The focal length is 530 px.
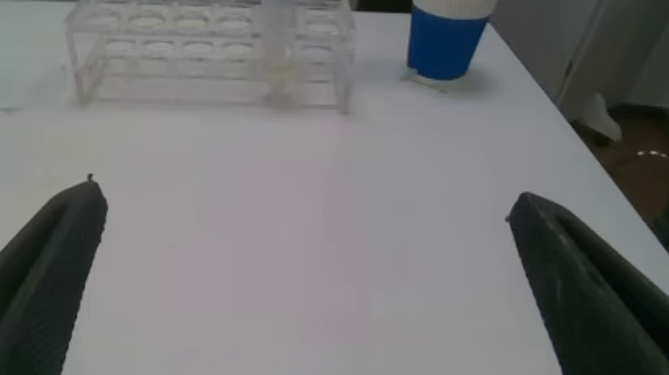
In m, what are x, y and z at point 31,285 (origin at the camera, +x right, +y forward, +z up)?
(-0.049, 0.079, -0.016)

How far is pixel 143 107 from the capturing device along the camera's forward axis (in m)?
0.46

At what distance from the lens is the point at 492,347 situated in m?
0.30

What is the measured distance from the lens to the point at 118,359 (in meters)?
0.26

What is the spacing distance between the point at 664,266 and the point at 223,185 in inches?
11.67

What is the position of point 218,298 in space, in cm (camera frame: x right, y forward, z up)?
(-6.8, 30.3, -6.5)

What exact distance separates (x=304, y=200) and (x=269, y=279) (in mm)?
79

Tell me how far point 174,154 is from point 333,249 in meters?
0.15

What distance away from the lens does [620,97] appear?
79.02 inches

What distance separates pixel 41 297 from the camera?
8.1cm

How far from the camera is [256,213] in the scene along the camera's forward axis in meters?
0.36

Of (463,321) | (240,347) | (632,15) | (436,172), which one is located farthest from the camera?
(632,15)

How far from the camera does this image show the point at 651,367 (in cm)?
8.0

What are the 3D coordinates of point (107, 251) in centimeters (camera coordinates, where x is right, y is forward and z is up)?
(-14.4, 32.1, -4.0)

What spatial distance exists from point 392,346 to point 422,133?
223mm

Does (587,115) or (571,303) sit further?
(587,115)

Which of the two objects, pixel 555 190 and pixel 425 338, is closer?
pixel 425 338

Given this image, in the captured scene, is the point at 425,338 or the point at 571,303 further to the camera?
the point at 425,338

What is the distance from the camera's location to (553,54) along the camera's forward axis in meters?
1.67

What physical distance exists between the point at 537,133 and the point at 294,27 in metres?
0.23

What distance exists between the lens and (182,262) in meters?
0.32

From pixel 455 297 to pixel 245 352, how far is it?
0.13 m

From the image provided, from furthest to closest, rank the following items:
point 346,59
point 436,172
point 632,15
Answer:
point 632,15 > point 346,59 > point 436,172
